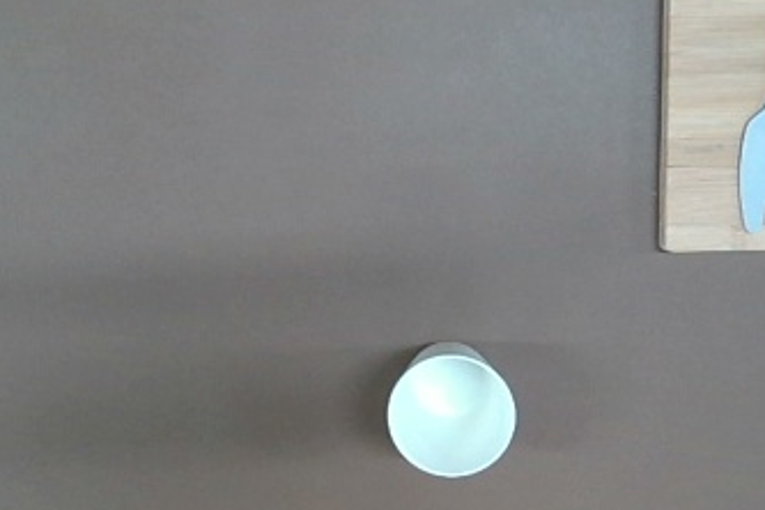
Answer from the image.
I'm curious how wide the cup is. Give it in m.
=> around 0.080 meters
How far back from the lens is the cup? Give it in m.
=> around 0.565 meters
